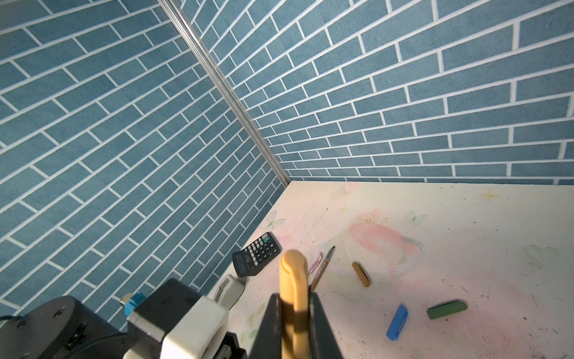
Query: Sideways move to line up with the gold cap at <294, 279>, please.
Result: 0.2 cm right
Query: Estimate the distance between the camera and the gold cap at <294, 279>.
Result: ~8.2 cm
